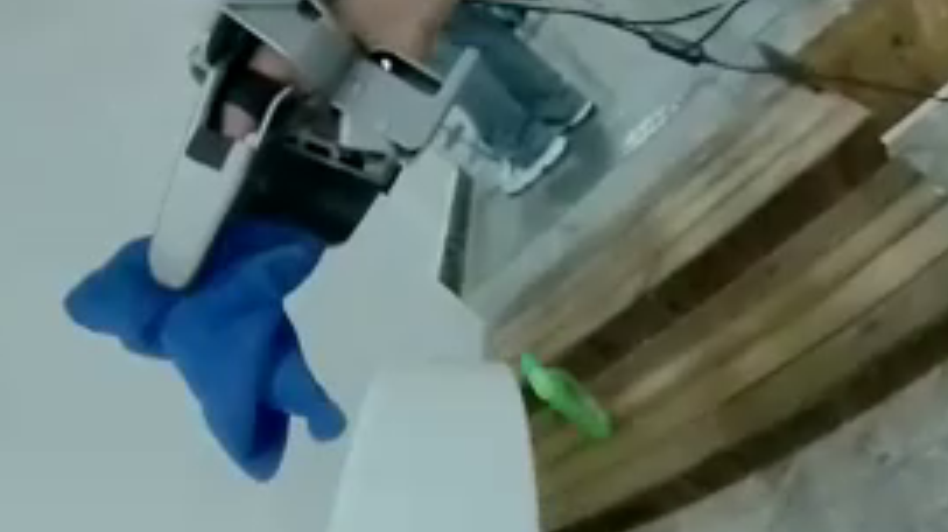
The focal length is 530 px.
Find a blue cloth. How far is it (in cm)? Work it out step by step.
Position in the image: (225, 334)
Endpoints: (187, 383), (315, 239)
Apparent size = √((315 − 187)² + (383 − 239)²) = 193 px
Physical size ≈ 9.6 cm
Depth = focal length × physical size ÷ apparent size = 530 × 9.6 ÷ 193 = 26.4 cm
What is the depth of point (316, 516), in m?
0.82
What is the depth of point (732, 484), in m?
0.82
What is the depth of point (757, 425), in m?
0.75
